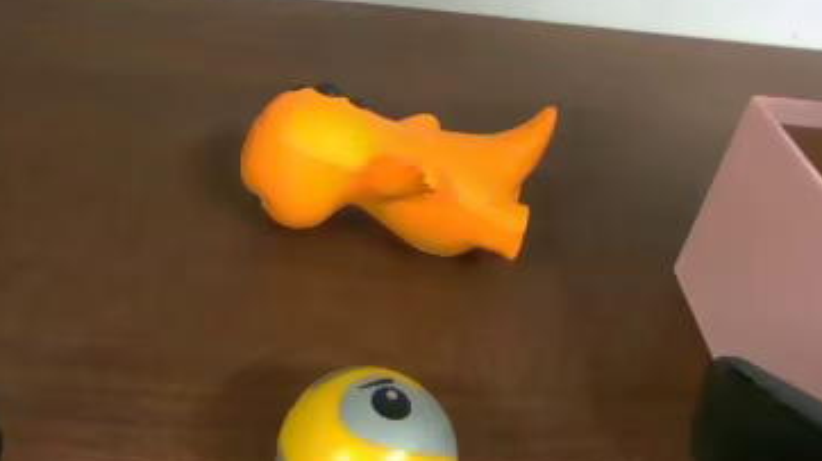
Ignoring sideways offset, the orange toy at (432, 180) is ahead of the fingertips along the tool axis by 8 in.
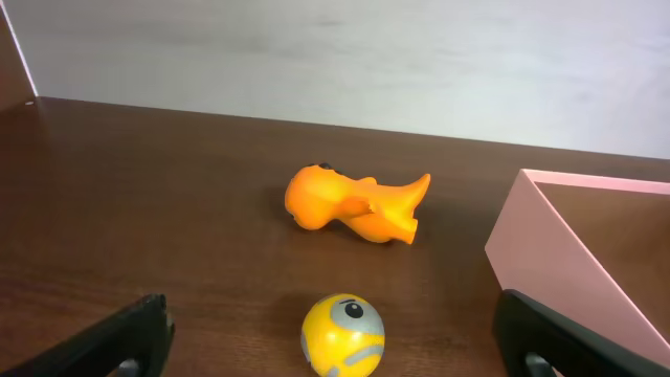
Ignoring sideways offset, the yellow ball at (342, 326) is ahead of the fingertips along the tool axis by 3 in.
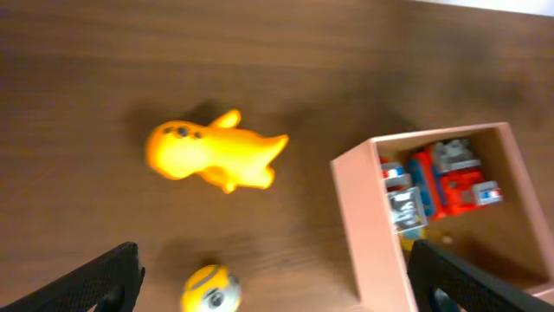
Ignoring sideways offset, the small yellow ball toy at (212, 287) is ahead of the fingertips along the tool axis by 5 in.
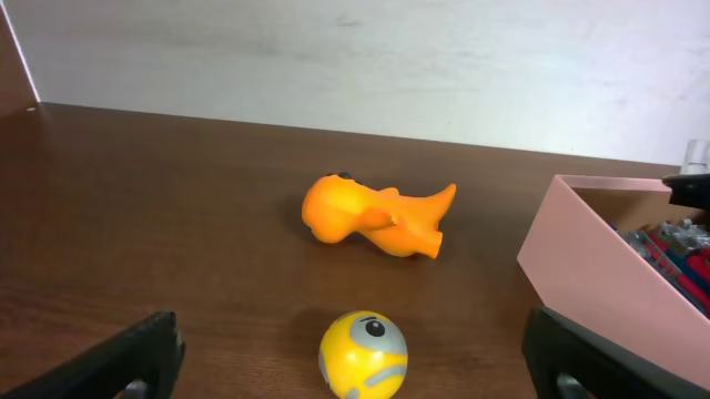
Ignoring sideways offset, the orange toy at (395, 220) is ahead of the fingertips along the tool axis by 8 in.
